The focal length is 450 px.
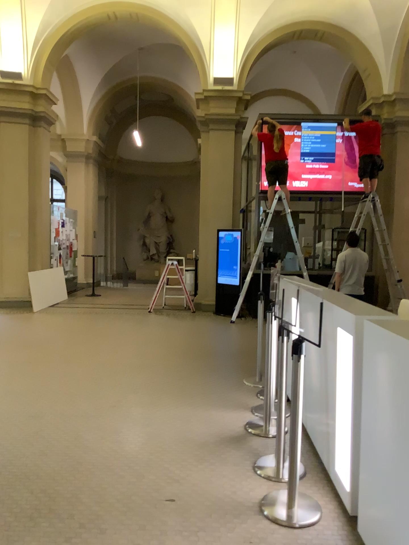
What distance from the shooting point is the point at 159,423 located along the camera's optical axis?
12.1ft

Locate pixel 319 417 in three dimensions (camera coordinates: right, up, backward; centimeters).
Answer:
(77, -99, -305)

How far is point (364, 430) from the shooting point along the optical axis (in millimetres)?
2166

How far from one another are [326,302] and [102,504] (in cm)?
178

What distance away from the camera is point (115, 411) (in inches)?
155

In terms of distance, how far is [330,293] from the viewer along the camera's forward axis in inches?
111

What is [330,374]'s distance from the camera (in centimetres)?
282

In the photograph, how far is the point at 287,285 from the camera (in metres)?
3.00

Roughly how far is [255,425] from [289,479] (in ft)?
3.53

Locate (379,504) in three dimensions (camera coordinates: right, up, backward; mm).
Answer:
(775, -1042, -2004)

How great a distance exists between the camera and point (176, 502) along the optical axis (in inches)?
103

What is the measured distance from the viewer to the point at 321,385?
3.03 metres

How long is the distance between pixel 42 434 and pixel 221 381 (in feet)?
6.53

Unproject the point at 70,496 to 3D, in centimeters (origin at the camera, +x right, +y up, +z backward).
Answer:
(-79, -133, -265)

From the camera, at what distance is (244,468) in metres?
3.02
